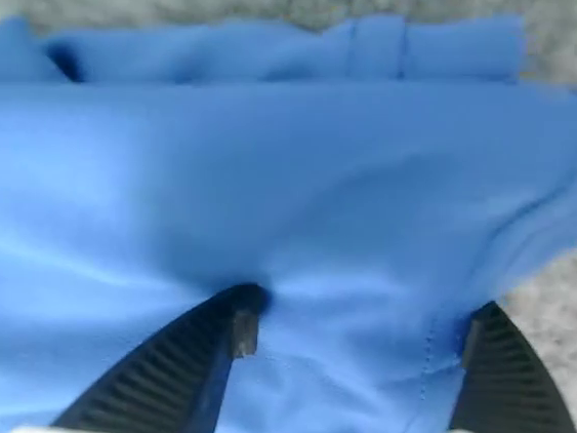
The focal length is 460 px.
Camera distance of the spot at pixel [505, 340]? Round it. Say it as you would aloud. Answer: Ten centimetres.
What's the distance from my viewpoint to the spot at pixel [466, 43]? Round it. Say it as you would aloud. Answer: Eight centimetres.
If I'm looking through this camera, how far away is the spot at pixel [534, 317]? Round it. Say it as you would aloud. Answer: Thirteen centimetres.
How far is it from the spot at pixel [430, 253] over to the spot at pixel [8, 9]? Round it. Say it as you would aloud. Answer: Ten centimetres.
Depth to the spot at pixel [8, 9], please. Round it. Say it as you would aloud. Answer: Eight centimetres.
